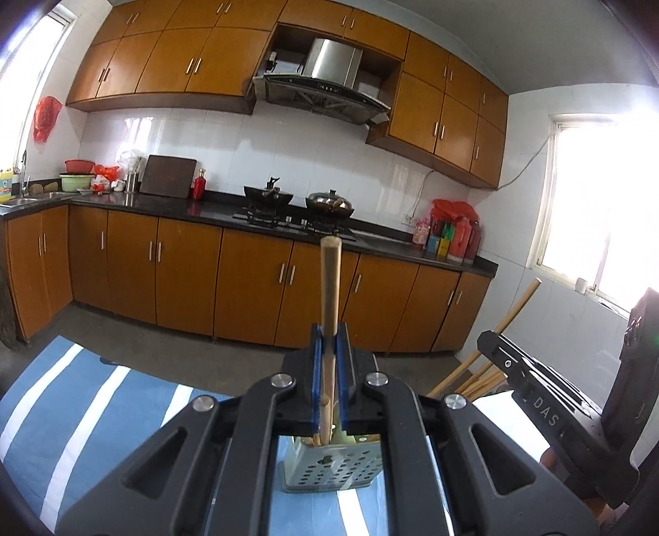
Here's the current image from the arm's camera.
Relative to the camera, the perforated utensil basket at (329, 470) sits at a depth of 22 cm.
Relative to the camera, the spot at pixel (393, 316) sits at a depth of 157 cm.
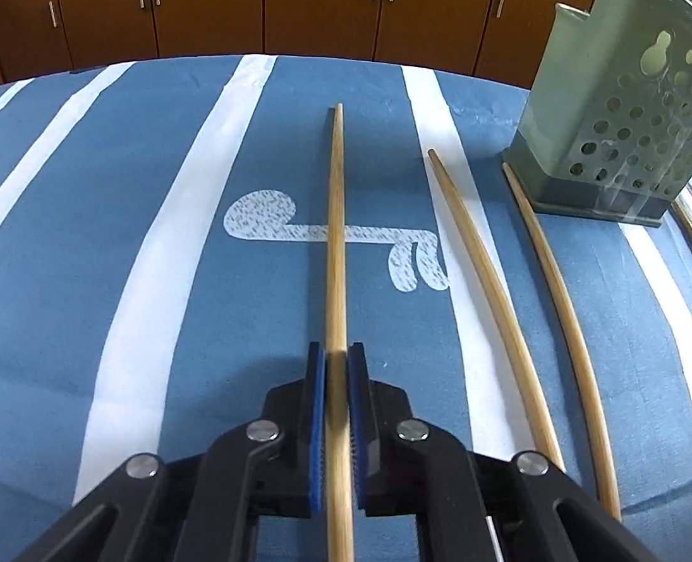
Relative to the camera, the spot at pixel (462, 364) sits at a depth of 13 cm.
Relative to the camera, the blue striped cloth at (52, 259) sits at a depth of 14 cm.
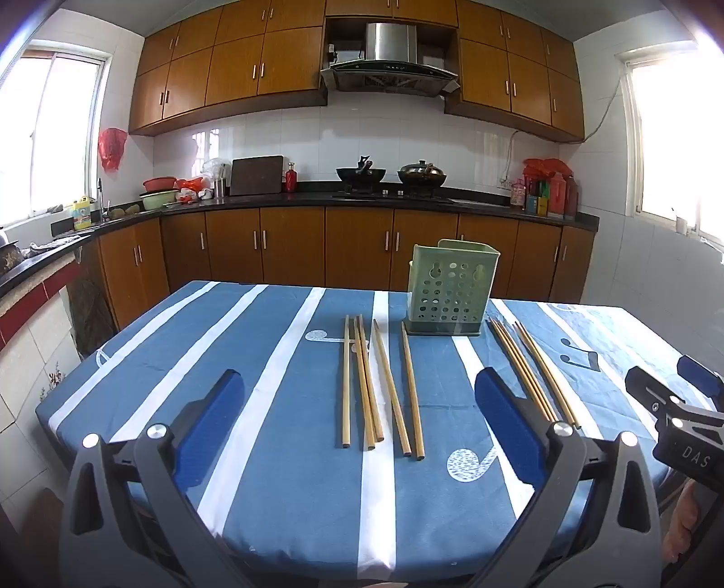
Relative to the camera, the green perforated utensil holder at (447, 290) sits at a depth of 40 cm.
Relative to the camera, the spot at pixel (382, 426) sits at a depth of 25 cm.
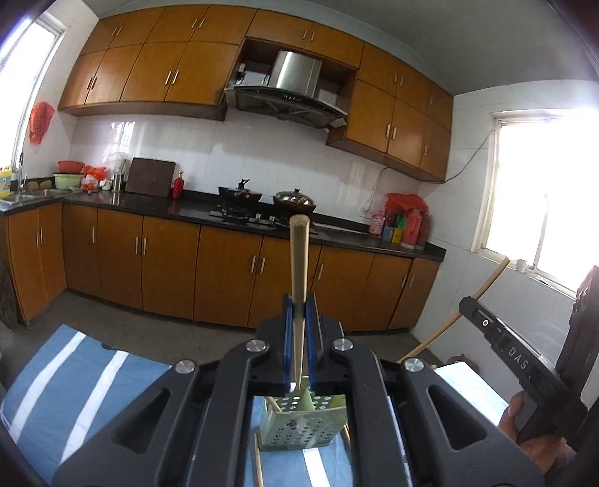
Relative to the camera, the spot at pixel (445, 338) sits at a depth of 152 cm.
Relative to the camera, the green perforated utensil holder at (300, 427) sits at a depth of 24 cm.
